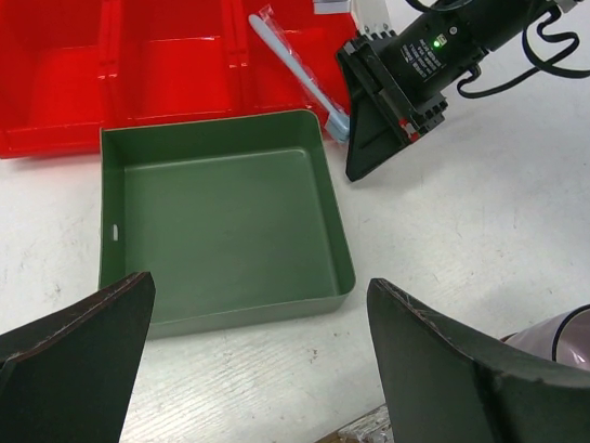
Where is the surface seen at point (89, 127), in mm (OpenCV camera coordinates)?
(-196, -90, 397)

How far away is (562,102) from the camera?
0.504 meters

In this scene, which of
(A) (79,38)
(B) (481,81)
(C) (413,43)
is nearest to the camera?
(C) (413,43)

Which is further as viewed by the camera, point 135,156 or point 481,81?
point 481,81

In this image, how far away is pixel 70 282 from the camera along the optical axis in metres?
0.375

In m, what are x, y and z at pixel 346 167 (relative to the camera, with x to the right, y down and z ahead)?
(0.050, -0.053, 0.422)

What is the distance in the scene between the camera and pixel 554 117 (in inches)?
19.43

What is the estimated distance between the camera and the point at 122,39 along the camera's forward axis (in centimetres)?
41.0

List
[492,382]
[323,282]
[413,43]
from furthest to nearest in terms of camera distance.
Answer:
1. [323,282]
2. [413,43]
3. [492,382]

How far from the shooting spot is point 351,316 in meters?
0.378

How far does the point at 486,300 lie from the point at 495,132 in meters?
0.195

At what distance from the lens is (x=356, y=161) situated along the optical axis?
40.7 cm

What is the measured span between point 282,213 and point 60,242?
0.213 m

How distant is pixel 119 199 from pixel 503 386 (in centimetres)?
38.5

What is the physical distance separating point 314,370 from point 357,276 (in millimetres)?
94

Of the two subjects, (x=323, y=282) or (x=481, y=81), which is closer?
(x=323, y=282)

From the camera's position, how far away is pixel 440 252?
0.411m

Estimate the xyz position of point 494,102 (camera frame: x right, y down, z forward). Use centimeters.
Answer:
(22.6, -13.5, 49.9)

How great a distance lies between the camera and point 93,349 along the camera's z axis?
9.9cm

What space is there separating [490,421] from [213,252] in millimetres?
349

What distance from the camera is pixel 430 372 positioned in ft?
0.292

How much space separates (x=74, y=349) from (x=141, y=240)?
1.054 ft
